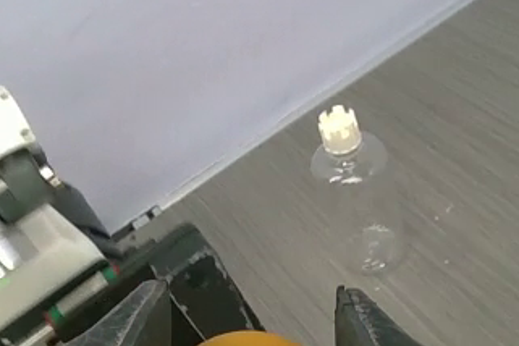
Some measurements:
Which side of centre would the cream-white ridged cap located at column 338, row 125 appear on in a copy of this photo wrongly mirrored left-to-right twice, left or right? right
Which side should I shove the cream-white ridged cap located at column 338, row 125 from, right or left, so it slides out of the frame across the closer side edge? left
